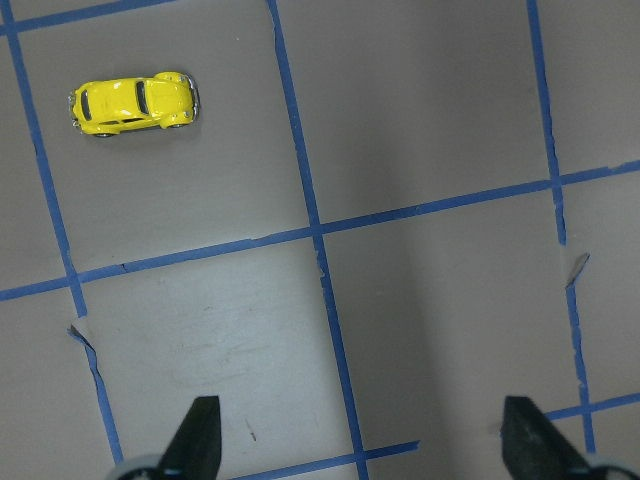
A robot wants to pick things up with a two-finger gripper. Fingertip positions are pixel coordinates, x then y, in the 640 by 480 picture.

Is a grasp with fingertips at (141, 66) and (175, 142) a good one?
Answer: Yes

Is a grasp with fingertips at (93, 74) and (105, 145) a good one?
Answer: Yes

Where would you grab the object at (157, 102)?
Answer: [[125, 72], [138, 141]]

